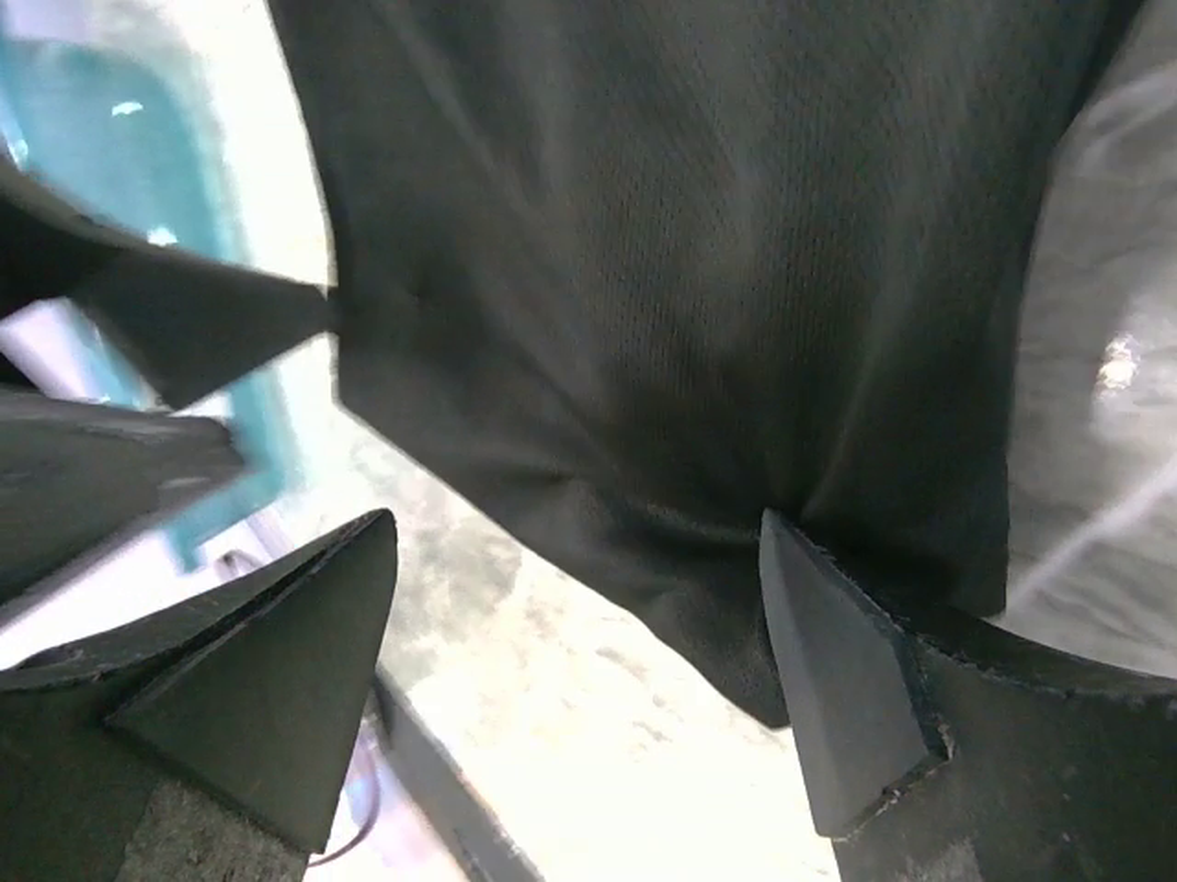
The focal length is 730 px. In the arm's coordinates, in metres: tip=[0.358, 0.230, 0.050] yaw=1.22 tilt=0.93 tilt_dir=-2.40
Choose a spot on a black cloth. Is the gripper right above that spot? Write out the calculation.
Black cloth: pixel (681, 261)
Spot straight below the gripper: (671, 481)
Error right in the image ≈ 0.003 m
Error up in the image ≈ 0.051 m
Image right, in the arm's axes = (cos(yaw), sin(yaw)) = (cos(1.22), sin(1.22)) = (0.344, 0.939)
Image up, in the arm's axes = (-sin(yaw), cos(yaw)) = (-0.939, 0.344)
Move = error right * image right + error up * image up = 0.003 * (0.344, 0.939) + 0.051 * (-0.939, 0.344) = (-0.047, 0.020) m
Goal = tip + move = (0.358, 0.230) + (-0.047, 0.020) = (0.311, 0.250) m
Length of the move = sqrt((-0.047)^2 + 0.020^2) = 0.051 m
Lined up (within 0.02 m)? 0.051 >= 0.02, so no
